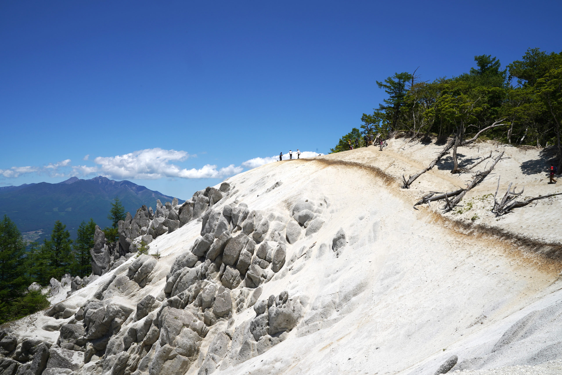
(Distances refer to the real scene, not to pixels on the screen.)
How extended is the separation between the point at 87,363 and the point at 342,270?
21.1 metres

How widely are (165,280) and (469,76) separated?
60.3 m

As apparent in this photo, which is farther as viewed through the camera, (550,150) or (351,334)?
(550,150)

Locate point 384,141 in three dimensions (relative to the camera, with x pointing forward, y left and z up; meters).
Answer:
(41.59, -13.87, 6.12)

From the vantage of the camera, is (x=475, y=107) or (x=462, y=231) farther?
(x=475, y=107)

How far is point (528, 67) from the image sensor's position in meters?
51.3

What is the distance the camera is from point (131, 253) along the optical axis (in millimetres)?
46125

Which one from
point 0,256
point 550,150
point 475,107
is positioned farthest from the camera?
point 0,256

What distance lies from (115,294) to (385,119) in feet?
159

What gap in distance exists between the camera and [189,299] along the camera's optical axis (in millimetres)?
23312

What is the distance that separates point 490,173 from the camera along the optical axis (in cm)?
2809

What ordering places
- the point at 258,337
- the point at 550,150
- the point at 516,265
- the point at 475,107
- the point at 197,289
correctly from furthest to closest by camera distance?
the point at 475,107, the point at 550,150, the point at 197,289, the point at 258,337, the point at 516,265

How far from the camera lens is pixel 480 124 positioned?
38.4 meters

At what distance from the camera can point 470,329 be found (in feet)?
42.4

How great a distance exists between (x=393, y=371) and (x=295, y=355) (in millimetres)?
5829

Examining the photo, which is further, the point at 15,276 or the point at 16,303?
the point at 15,276

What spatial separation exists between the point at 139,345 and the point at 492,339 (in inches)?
864

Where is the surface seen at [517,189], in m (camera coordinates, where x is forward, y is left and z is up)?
(23.69, -18.04, -0.18)

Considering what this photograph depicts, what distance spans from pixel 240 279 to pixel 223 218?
6219mm

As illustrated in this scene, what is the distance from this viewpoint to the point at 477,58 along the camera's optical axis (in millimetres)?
68250

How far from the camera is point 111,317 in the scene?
2497cm

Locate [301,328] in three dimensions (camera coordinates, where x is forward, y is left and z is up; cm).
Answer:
(1822, -120, -830)

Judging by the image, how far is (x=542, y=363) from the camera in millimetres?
7457
